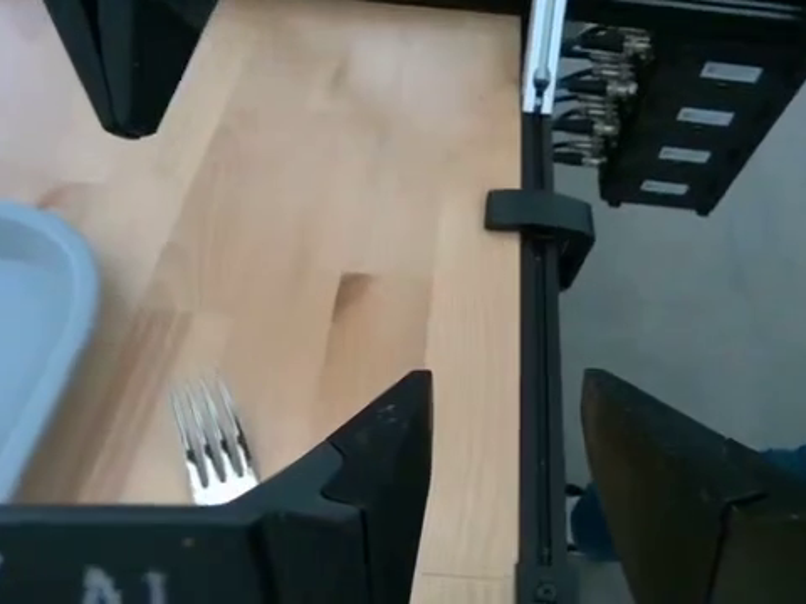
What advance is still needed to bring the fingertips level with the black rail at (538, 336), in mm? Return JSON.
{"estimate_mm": 152}

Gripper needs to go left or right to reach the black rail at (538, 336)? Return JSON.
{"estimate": "right"}

